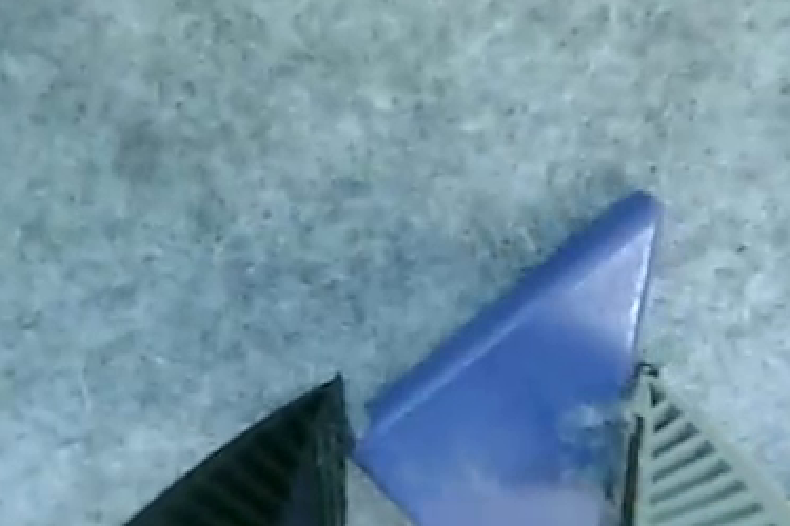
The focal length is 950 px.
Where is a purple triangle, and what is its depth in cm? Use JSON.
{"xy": [487, 442], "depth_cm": 11.7}
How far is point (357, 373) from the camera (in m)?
0.122
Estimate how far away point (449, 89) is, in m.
0.110
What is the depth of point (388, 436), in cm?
11.7
